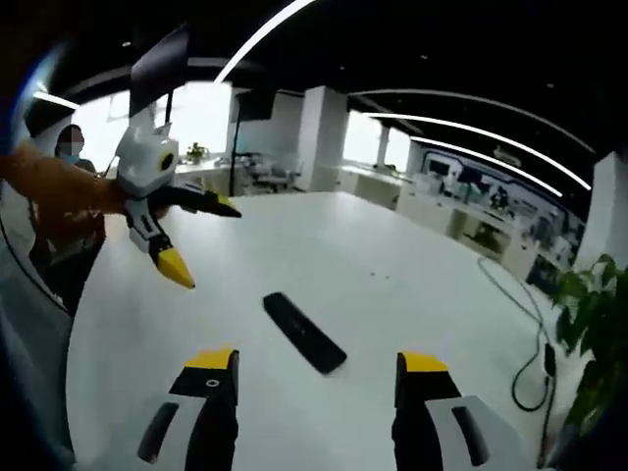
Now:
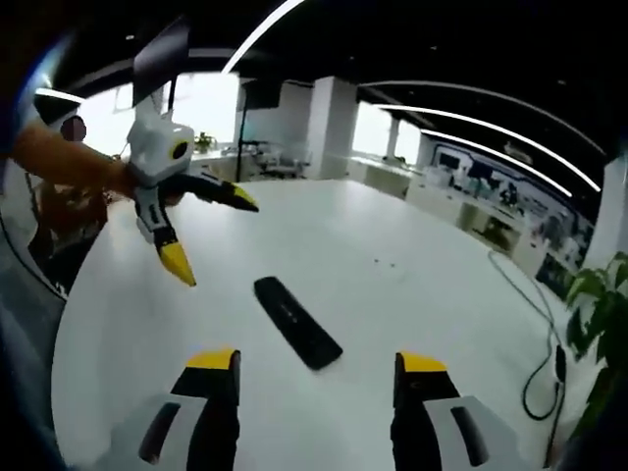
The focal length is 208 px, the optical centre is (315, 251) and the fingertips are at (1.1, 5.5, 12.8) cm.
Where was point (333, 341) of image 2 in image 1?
[337, 348]
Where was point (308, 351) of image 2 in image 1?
[314, 358]
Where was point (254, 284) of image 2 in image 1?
[263, 299]
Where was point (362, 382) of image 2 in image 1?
[366, 385]
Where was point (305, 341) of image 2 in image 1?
[311, 349]
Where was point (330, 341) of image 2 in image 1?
[335, 347]
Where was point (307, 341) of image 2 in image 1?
[313, 349]
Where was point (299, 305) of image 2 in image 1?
[304, 316]
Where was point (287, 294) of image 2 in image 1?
[293, 308]
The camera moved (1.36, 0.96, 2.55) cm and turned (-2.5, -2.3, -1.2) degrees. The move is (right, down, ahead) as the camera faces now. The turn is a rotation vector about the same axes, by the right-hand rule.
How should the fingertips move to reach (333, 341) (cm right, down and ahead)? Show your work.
In image 1: (337, 348)
Lens distortion: small
With the camera's turn undone = (337, 348) rotated by (2.5, 2.3, 1.2) degrees = (343, 338)
Parallax in x = 343 − 333 = 10 px
Pixels from centre = 343 − 315 = 28 px
Depth = (focal length × move right − pixels from centre × move ahead) / parallax = (208 × 1.36 − 28 × 2.55) / 10 = (282.88 − 71.4) / 10 = 211.48 / 10 = 21.1 cm
Right of the camera ≈ 1.9 cm
Down from the camera ≈ 9.8 cm
Offset = (right, down, depth) − fingertips = (1.9, 9.8, 21.1) − (1.1, 5.5, 12.8) = (0.8, 4.3, 8.3) cm
If I closed now, would that point be between the fingertips? no
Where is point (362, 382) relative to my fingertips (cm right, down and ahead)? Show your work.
In image 1: (366, 385)
Lens distortion: too large to triangulate
Depth by eye ≈ 17.8 cm
Right of the camera ≈ 4.7 cm
Down from the camera ≈ 13.3 cm
Offset = (right, down, depth) − fingertips = (4.7, 13.3, 17.8) − (1.1, 5.5, 12.8) = (3.6, 7.8, 5.0) cm
If I closed now, would that point be between the fingertips? no
